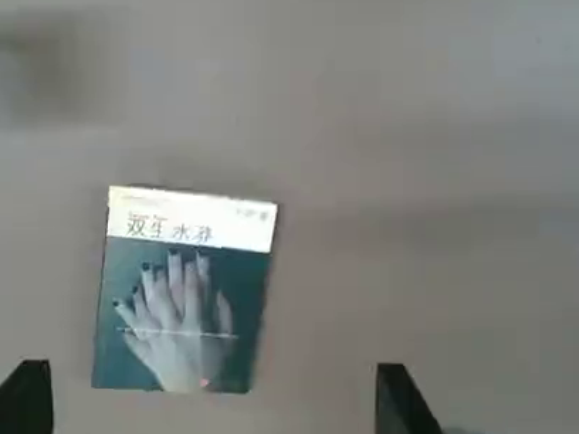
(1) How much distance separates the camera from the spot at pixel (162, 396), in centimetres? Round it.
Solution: 61
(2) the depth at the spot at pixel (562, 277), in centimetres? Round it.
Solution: 59
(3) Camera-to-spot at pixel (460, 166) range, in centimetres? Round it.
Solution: 56
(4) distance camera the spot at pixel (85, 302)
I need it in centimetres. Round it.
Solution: 58
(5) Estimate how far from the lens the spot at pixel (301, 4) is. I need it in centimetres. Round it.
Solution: 52
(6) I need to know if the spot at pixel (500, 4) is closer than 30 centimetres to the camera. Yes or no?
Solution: No.
